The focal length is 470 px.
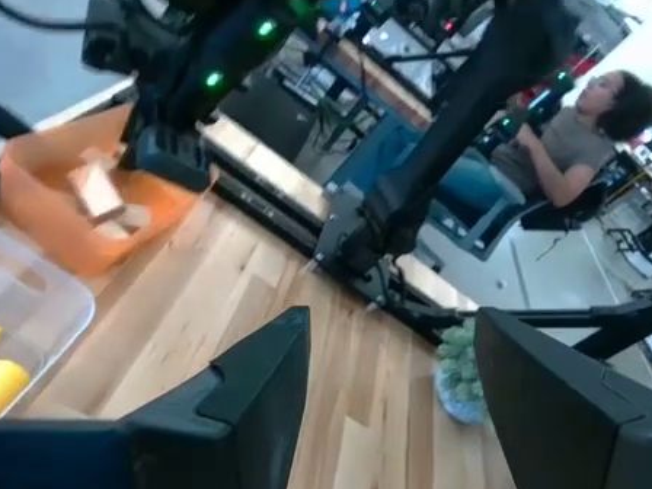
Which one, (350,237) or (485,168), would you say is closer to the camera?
(350,237)

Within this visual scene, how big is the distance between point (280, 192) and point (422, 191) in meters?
0.212

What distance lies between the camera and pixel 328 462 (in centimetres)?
47.5

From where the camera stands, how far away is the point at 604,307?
0.655 m

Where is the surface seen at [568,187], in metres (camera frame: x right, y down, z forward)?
(1.014, -0.241, 1.900)

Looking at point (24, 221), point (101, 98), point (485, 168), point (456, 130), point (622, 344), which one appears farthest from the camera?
point (485, 168)

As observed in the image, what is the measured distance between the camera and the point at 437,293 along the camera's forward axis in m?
0.814

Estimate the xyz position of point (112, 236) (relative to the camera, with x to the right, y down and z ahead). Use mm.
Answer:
(-191, -7, 438)

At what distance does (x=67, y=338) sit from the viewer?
400mm

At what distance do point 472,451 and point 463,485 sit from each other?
59 millimetres

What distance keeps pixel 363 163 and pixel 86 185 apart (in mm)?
1347

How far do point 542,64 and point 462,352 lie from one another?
0.343 meters

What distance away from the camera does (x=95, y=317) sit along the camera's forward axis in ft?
1.412

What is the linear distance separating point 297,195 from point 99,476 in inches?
28.55

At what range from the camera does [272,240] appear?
2.133 feet

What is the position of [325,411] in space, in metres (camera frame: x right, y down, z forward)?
(0.000, 0.182, 0.514)

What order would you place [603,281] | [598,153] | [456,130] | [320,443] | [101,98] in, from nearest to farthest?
[320,443], [456,130], [101,98], [598,153], [603,281]

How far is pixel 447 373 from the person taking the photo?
1.934 ft

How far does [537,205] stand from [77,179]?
204.8 centimetres

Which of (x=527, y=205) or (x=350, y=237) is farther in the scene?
(x=527, y=205)

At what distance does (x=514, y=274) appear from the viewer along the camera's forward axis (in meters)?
3.624

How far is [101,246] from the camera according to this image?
430 mm
